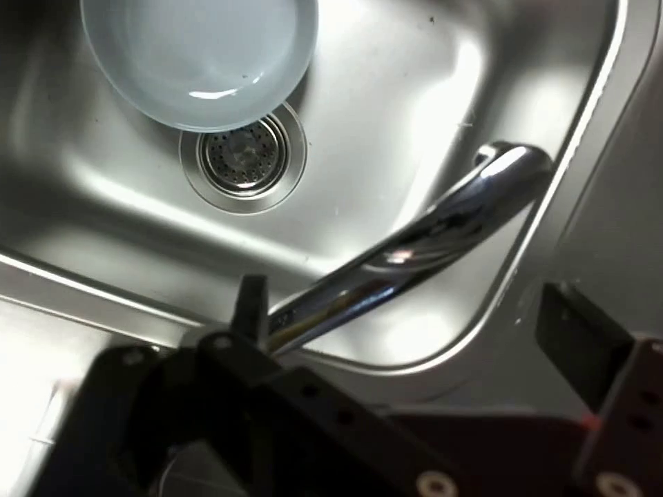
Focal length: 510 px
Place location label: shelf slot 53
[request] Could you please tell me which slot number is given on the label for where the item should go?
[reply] Slot 53
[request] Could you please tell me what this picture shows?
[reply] It is a view from above of a metal kitchen area with a pale, rounded dish, a shiny curved spout and some dark gripper parts along the bottom edge.
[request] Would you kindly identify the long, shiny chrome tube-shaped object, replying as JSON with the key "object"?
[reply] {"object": "faucet"}
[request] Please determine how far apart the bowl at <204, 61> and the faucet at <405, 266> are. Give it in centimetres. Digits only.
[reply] 34.7
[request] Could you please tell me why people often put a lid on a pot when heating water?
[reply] A lid traps heat and steam, so the water boils faster.
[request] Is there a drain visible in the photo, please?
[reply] Yes, a round drain is visible.
